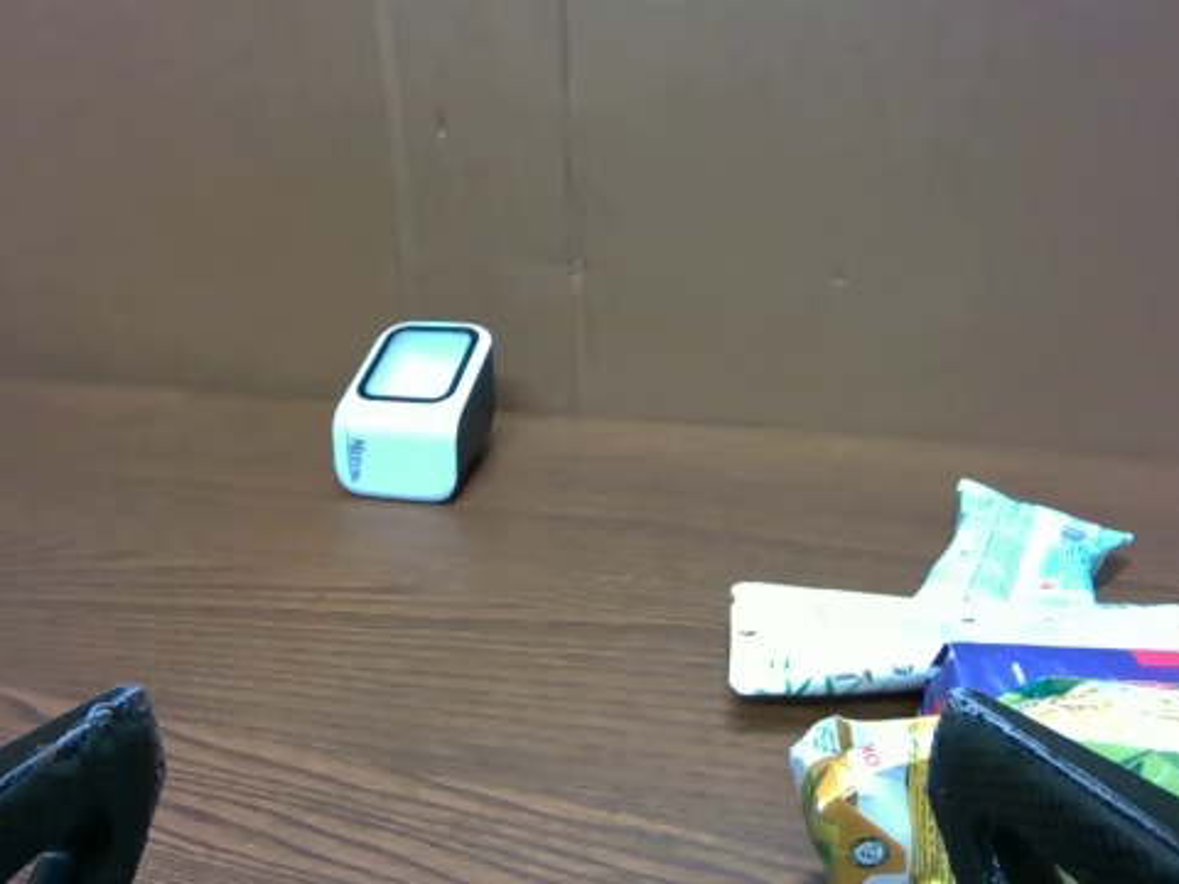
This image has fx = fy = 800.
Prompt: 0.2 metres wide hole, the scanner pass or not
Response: yes

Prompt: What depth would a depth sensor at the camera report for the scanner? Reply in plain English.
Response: The scanner has a depth from the camera of 0.525 metres.

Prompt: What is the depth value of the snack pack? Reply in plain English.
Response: Looking through the camera, the snack pack is about 0.218 metres away.

